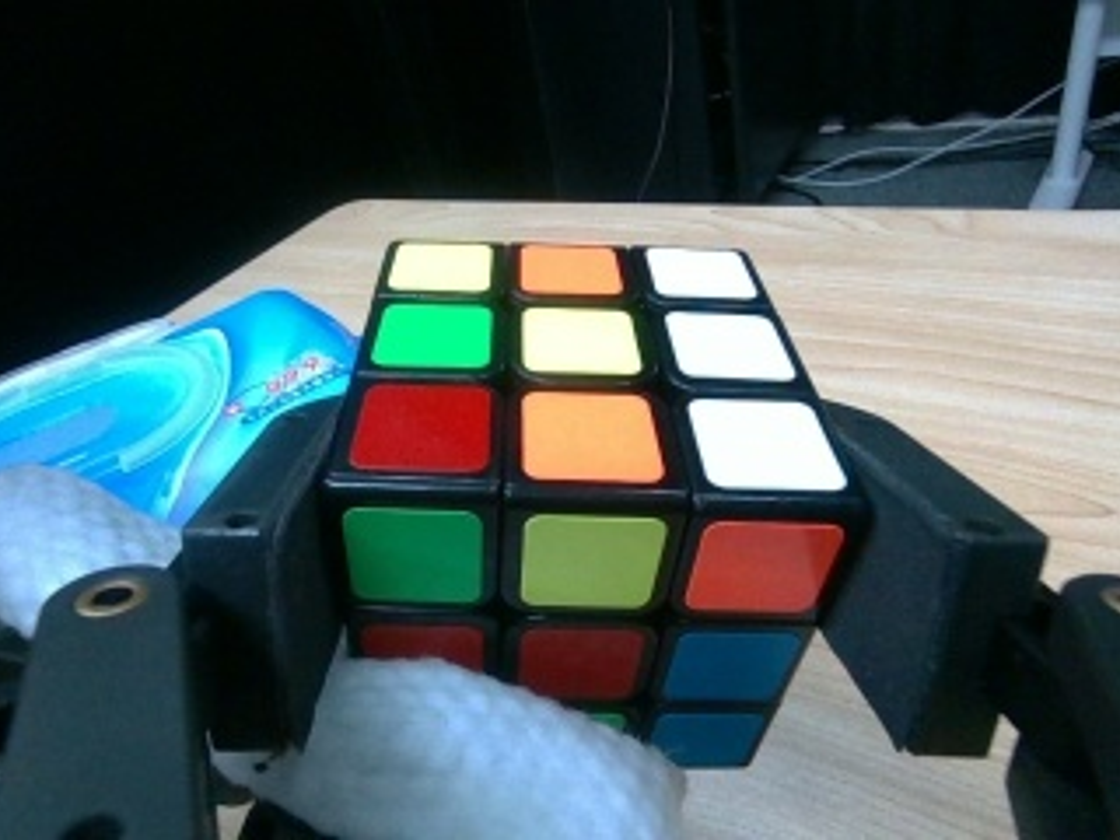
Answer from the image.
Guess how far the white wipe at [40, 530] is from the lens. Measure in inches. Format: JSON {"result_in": 3.6}
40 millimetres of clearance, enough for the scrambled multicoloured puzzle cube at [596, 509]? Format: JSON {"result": false}
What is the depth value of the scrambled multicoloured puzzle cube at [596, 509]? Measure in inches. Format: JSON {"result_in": 2.7}
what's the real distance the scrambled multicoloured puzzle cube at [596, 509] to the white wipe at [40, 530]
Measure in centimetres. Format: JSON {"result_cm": 6.7}
